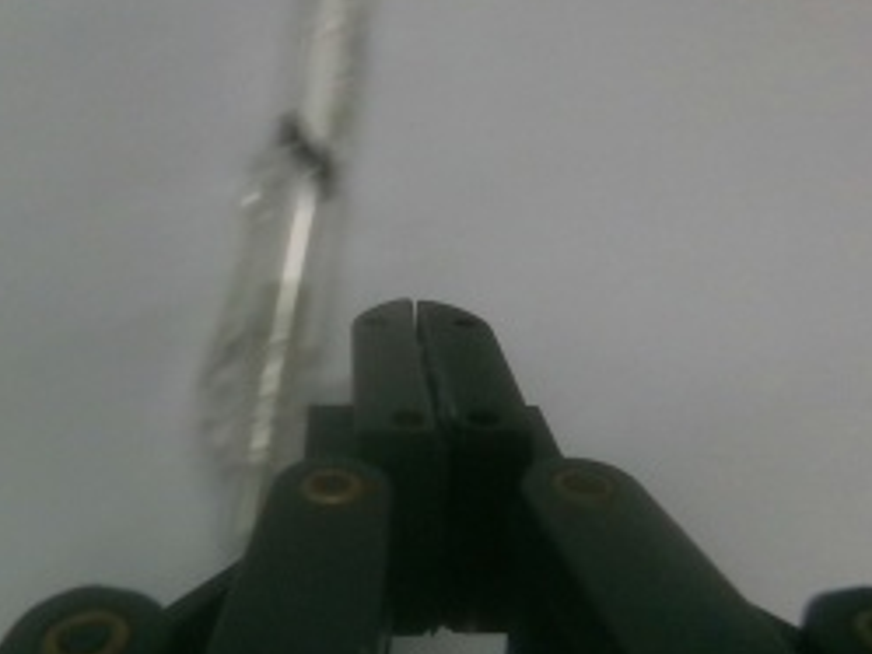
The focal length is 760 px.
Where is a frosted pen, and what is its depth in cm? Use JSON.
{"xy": [253, 379], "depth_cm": 11.0}
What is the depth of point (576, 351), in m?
0.13
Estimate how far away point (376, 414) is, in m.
0.08
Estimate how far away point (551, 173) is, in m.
0.14
